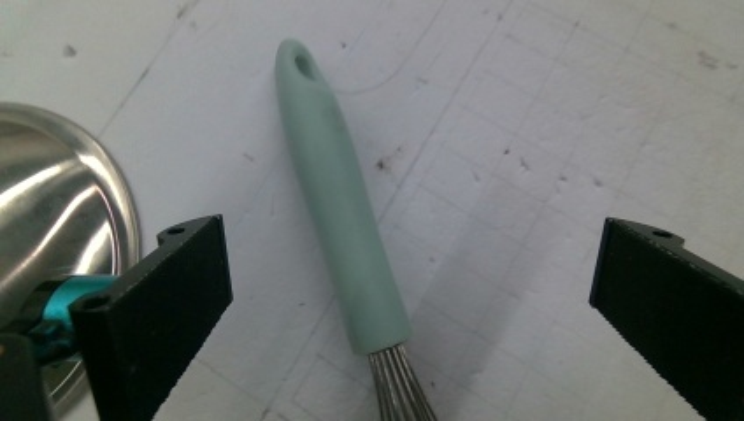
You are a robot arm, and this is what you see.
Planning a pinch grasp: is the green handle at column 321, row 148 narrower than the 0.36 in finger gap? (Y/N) N
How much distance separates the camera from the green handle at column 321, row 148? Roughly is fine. 0.14 m
